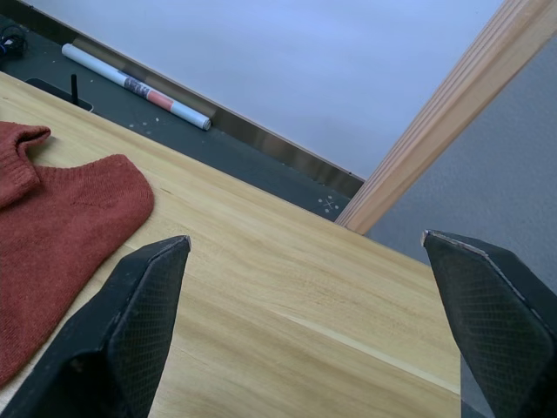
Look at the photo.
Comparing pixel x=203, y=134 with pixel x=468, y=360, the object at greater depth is pixel x=203, y=134.
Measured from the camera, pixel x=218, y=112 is 1140 mm away.
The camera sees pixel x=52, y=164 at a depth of 273 mm.
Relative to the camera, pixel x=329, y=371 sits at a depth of 229 mm.
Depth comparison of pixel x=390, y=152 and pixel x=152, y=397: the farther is pixel x=390, y=152.
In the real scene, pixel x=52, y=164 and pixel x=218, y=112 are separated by 911 mm, point to point.
